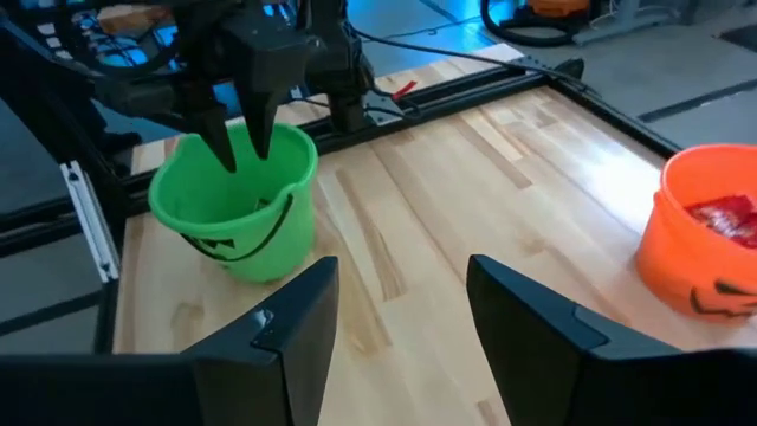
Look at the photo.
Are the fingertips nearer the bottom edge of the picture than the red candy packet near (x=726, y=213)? Yes.
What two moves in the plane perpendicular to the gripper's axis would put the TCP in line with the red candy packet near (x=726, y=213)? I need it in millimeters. 325 millimeters right / 75 millimeters down.
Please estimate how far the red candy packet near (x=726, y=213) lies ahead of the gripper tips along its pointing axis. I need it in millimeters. Approx. 248 millimeters.
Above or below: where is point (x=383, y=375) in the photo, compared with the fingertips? Below.
